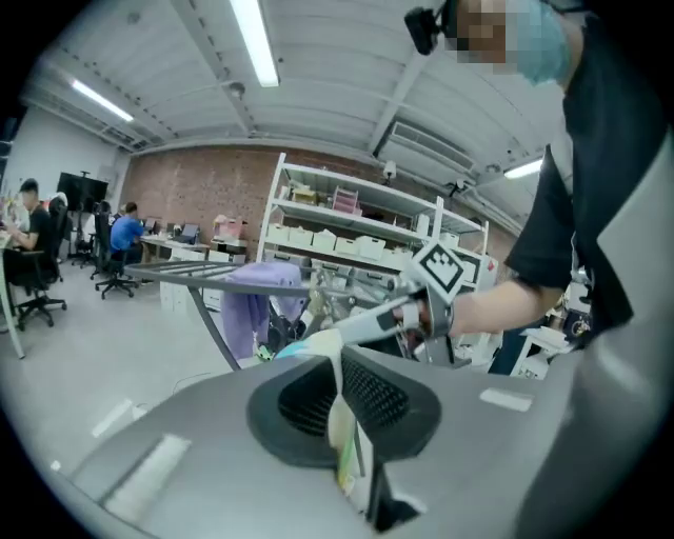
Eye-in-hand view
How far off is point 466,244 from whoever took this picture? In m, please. 2.547 m
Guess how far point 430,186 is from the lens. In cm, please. 234.4 cm
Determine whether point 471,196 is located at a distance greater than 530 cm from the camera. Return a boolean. false
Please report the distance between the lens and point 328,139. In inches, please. 88.0 in
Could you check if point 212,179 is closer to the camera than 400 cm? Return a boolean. true
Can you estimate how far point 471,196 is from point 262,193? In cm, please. 350.5 cm
